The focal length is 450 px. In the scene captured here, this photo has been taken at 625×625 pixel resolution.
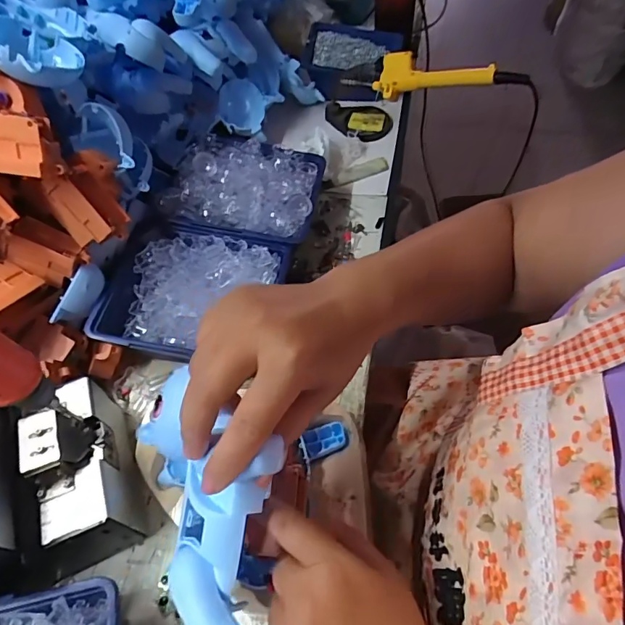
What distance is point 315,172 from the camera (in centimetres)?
51.3

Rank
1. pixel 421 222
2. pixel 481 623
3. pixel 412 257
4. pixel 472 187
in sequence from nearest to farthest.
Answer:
pixel 481 623
pixel 412 257
pixel 421 222
pixel 472 187

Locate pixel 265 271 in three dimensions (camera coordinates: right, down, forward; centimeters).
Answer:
(-4.6, -4.1, 44.2)

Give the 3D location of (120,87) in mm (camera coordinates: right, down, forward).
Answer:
(-214, -251, 499)

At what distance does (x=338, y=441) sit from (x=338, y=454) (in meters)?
0.012

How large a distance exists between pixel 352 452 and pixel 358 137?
1.417 ft

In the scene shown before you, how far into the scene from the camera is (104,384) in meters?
0.449

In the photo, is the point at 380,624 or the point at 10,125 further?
the point at 10,125

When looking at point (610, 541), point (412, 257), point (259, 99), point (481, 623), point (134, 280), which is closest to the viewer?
point (610, 541)

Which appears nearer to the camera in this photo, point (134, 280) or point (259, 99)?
point (134, 280)

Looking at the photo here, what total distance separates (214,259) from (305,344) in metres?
0.258

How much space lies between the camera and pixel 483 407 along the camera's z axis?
28.4 centimetres

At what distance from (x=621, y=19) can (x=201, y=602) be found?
79.11 inches

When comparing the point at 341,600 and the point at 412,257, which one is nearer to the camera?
the point at 341,600

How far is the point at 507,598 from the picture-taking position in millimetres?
226

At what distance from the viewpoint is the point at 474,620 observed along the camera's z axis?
0.244 m

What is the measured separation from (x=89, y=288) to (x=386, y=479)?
1.091 feet

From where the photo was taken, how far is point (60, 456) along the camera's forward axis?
31.9 cm

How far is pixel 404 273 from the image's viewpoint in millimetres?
300

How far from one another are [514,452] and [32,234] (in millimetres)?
424

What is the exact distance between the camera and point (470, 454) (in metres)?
0.279

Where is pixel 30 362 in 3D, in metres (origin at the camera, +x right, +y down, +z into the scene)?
(-0.167, 0.029, 0.264)

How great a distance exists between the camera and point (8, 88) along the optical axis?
359 millimetres
